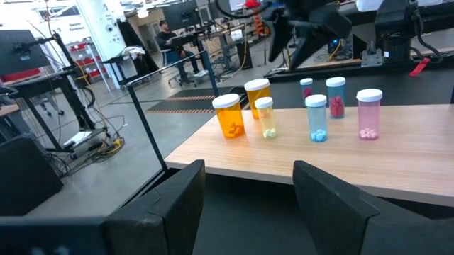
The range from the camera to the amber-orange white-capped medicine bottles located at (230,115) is 38 centimetres.
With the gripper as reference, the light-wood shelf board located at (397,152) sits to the right.
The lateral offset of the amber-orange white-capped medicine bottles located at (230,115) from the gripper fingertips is 1 centimetre left.
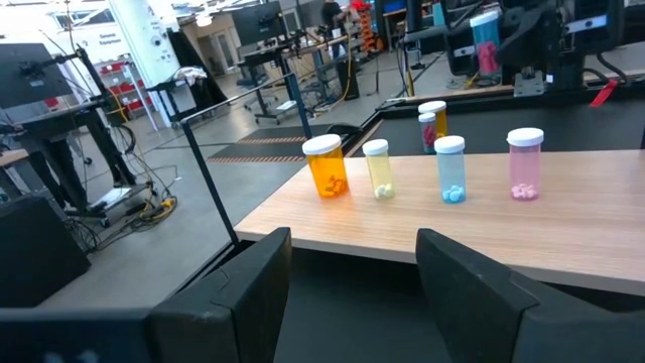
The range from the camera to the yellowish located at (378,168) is 35 centimetres.
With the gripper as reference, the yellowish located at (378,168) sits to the right.
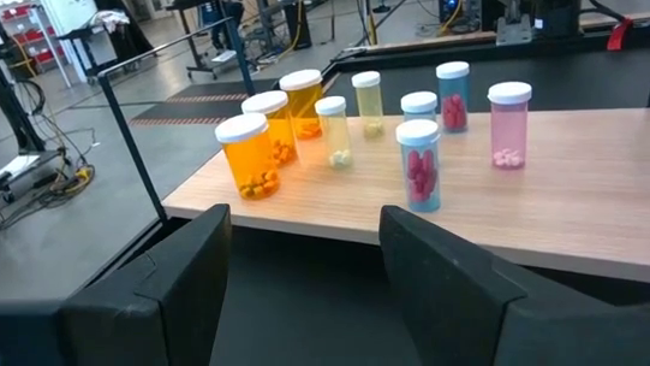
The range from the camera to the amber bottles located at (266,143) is 34 centimetres.
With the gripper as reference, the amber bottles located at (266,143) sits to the left.
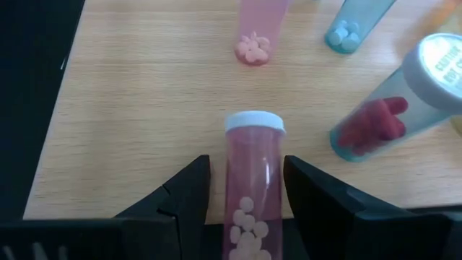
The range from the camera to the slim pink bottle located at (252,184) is 9 centimetres.
